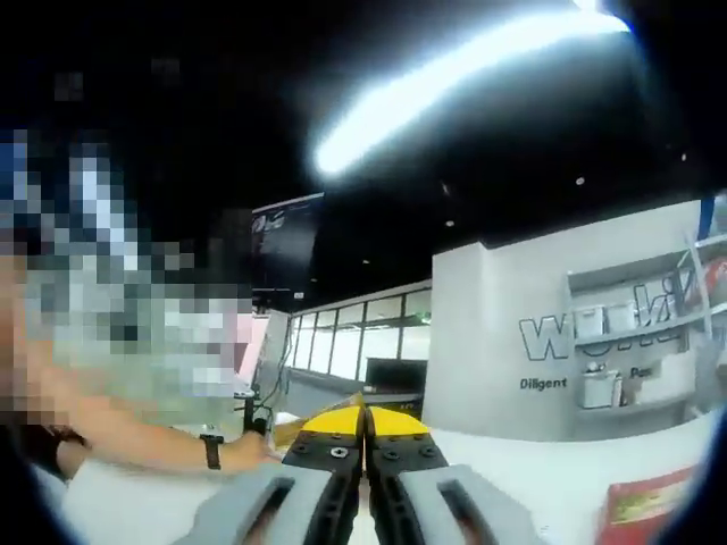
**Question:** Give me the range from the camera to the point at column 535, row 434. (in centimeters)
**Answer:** It's roughly 157.3 centimeters from the lens.

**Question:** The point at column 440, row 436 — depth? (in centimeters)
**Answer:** That's 79.0 centimeters.

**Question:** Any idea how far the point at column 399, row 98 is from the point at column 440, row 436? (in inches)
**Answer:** 71.3 inches

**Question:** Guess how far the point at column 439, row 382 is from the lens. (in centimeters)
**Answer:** Estimated at 246.0 centimeters.

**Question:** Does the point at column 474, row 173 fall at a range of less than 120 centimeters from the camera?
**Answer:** No.

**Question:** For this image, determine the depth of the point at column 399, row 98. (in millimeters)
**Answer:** Approximately 1114 millimeters.

